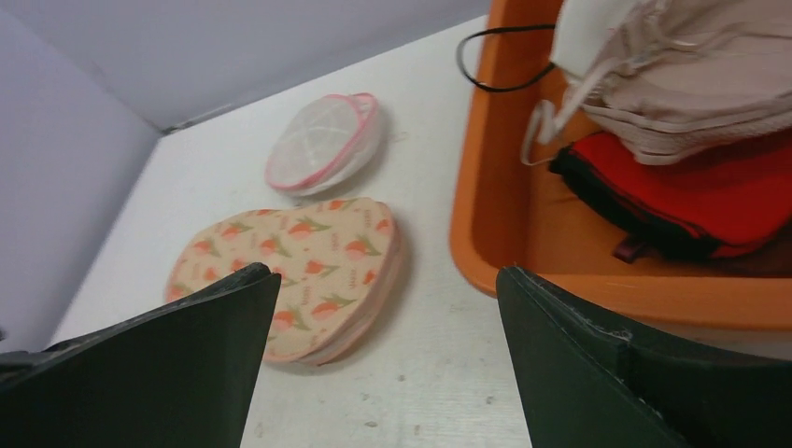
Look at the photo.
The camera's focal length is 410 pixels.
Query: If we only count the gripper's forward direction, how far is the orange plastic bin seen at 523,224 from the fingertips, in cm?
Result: 14
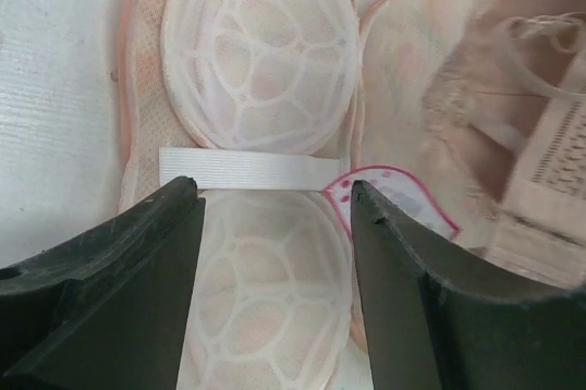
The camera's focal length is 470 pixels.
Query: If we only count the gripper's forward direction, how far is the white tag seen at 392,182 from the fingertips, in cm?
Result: 11
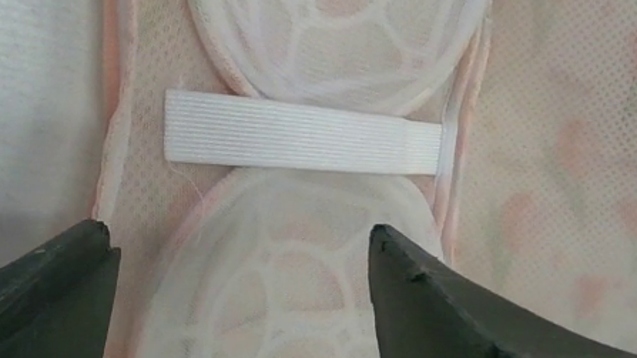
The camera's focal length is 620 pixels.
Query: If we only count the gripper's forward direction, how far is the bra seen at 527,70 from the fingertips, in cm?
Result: 14
